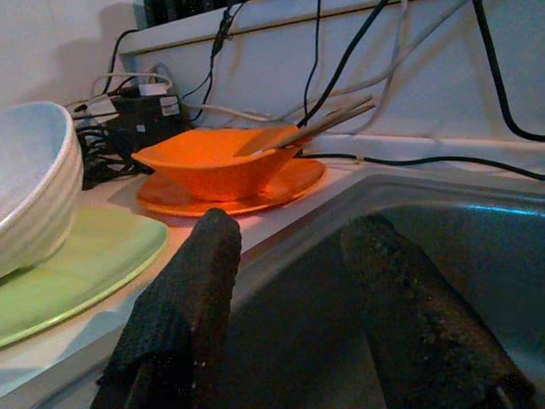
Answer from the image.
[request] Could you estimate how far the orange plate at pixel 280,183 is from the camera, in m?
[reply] 0.384 m from the camera.
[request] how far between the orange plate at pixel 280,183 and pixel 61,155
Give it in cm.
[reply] Best guess: 22.4 cm.
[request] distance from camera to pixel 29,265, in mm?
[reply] Looks like 228 mm.
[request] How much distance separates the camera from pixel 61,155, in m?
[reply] Depth: 0.211 m.
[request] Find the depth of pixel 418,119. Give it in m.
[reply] Roughly 0.420 m.
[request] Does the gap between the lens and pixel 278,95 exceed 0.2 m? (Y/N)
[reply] Y
